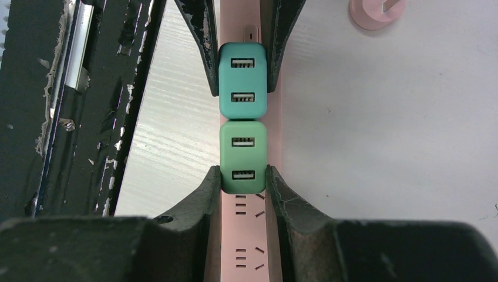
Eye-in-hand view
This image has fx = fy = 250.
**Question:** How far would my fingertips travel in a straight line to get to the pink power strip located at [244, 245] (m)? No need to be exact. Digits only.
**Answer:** 0.07

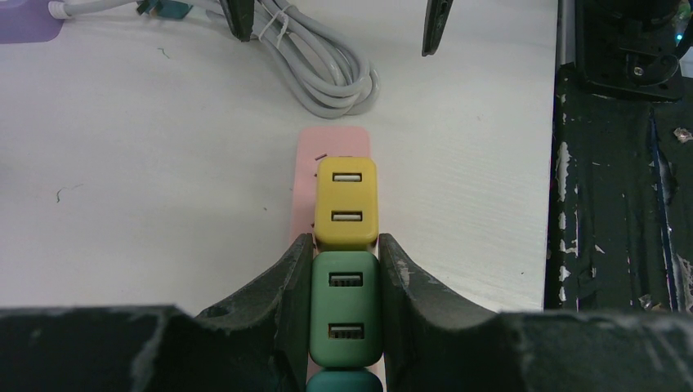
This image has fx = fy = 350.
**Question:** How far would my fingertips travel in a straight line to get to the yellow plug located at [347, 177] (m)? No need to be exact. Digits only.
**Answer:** 0.03

